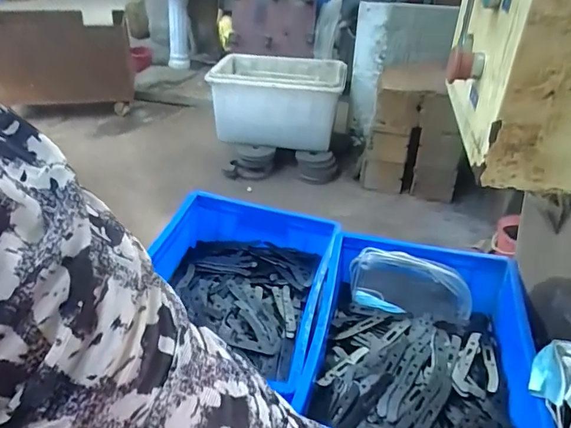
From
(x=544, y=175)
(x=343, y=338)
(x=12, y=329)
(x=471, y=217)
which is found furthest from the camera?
(x=471, y=217)

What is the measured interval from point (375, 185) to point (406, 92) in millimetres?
477

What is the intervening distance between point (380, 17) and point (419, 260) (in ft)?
5.771

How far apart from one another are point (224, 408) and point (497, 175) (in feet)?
1.197

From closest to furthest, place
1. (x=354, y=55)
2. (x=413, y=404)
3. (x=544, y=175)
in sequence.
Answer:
(x=544, y=175) < (x=413, y=404) < (x=354, y=55)

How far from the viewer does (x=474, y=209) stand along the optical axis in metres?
2.087

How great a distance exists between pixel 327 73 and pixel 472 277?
5.087 feet

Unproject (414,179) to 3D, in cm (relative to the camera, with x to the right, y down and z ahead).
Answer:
(70.2, -18.7, 244.7)

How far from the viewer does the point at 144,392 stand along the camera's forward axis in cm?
15.2

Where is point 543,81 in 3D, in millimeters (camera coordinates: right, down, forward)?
(227, -116, 397)

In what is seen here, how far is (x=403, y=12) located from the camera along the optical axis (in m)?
2.167

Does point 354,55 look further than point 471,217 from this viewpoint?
Yes

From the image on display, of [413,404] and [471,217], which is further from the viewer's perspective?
[471,217]

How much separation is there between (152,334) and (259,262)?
2.339 ft

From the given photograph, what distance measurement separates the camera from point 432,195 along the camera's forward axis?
2.423m

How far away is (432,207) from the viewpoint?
85.86 inches

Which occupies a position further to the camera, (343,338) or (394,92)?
(394,92)

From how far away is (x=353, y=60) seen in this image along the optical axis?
260.8cm

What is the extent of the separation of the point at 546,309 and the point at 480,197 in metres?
1.572

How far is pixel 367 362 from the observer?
67.2 centimetres

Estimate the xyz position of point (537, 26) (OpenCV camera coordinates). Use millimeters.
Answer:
(215, -160, 385)

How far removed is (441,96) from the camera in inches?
79.66

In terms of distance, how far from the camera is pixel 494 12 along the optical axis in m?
0.465
